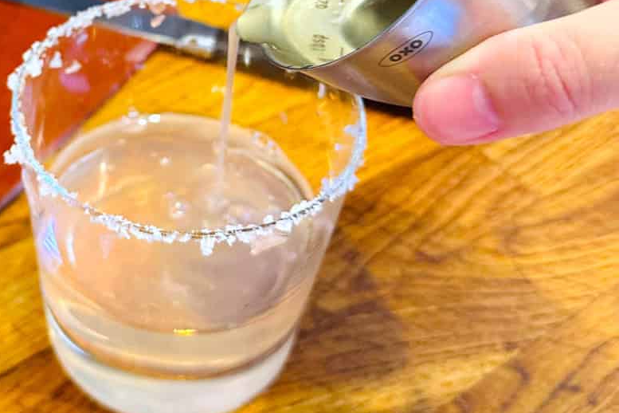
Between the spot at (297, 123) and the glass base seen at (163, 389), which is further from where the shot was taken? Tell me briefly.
The spot at (297, 123).
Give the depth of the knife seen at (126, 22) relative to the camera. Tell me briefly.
Somewhere near 504 mm.
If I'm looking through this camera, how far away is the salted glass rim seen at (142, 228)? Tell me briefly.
Maybe 367 mm.
